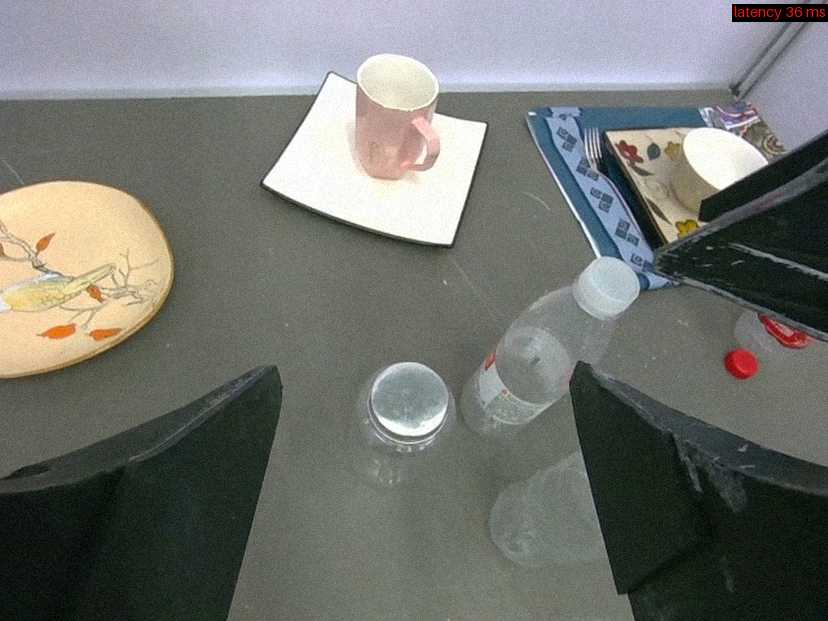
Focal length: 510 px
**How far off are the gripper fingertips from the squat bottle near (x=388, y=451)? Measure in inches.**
8.1 inches.

